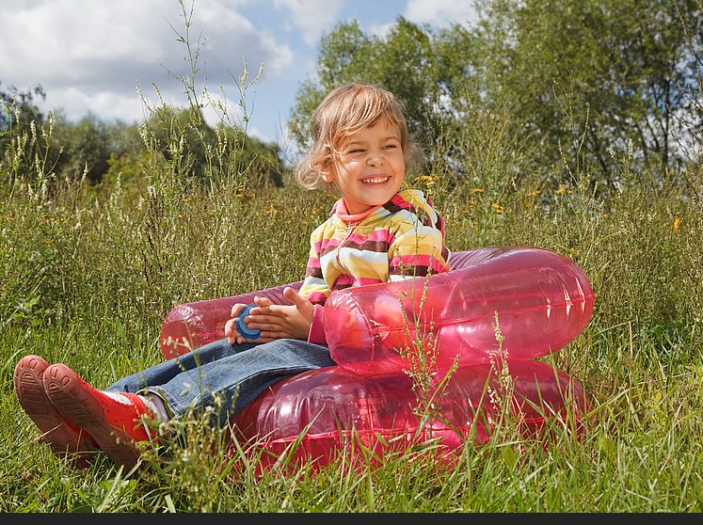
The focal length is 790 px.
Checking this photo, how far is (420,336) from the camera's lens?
2.38m

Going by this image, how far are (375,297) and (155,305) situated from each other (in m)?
1.70

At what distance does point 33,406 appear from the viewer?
216cm

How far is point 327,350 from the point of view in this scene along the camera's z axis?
2.74m

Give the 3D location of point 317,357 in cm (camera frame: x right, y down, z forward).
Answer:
(-12, 33, 267)

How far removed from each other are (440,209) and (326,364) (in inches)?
85.3

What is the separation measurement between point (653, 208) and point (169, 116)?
111 inches

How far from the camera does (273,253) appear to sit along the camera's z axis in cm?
425

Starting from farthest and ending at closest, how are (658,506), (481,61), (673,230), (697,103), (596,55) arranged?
1. (481,61)
2. (596,55)
3. (673,230)
4. (697,103)
5. (658,506)

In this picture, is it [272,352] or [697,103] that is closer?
[272,352]

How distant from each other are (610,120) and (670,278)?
14567 millimetres

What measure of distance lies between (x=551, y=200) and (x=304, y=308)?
4.00 meters

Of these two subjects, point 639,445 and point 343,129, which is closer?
point 639,445

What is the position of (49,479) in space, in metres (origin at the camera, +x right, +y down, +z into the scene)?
(-0.87, 0.63, 2.25)

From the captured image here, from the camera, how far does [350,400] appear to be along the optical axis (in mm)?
2374

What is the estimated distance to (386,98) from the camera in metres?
2.92

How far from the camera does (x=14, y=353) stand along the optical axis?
3302 millimetres

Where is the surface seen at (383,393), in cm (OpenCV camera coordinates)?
(10, 40, 241)

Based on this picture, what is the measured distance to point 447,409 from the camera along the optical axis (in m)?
2.41

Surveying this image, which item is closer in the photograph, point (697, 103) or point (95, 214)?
point (697, 103)

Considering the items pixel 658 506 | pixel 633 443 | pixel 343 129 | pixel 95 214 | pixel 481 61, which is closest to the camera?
pixel 658 506

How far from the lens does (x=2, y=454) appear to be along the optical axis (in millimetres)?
2411

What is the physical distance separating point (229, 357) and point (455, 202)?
9.23 ft
